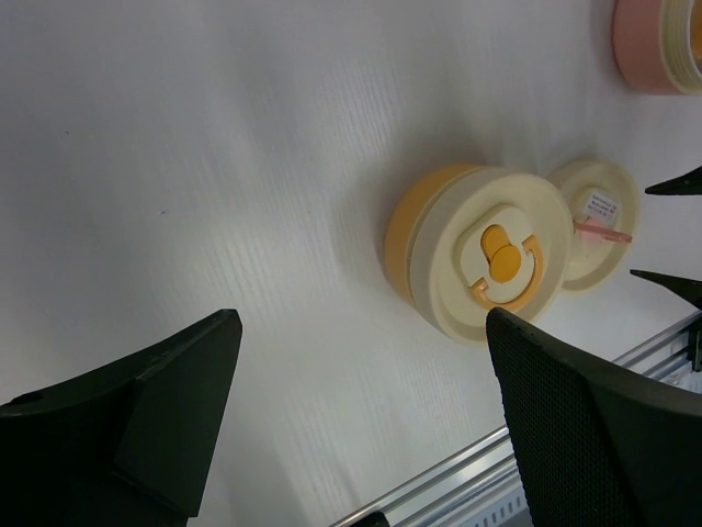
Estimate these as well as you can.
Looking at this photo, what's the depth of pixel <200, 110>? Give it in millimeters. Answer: 235
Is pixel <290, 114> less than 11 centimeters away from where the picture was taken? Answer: No
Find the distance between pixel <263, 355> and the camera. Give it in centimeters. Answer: 29.6
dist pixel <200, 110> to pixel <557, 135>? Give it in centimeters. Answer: 26.6
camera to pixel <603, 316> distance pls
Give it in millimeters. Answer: 430
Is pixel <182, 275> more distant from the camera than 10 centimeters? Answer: Yes
